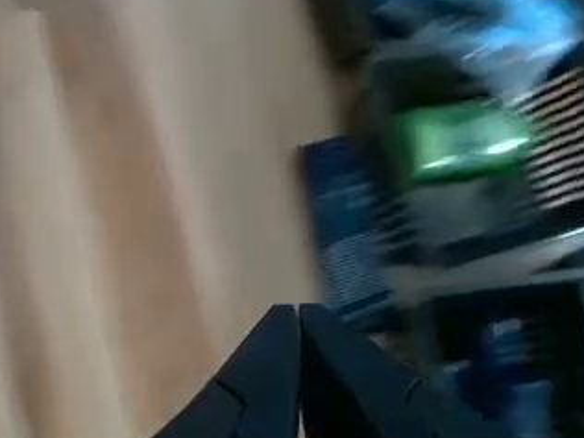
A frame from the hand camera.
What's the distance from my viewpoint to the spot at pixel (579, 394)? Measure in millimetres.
About 314 millimetres.
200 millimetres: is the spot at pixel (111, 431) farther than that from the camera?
Yes
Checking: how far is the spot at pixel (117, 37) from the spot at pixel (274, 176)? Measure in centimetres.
It's about 10 centimetres.
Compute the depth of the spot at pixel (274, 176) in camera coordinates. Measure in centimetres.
About 31 centimetres from the camera.
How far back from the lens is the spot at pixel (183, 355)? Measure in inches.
Approximately 11 inches.
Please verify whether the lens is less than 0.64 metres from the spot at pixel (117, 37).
Yes
